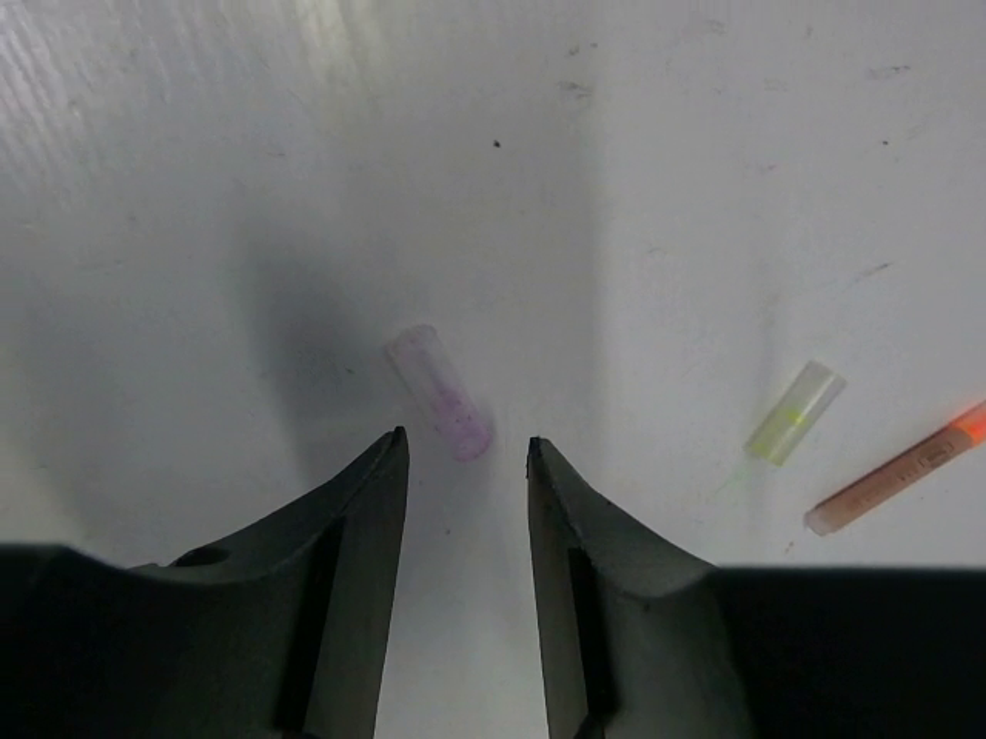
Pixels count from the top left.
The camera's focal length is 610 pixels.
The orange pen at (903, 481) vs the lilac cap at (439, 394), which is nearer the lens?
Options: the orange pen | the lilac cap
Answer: the lilac cap
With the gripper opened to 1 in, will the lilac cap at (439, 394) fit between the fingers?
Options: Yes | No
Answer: Yes
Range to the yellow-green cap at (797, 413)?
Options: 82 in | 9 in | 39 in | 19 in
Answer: 9 in
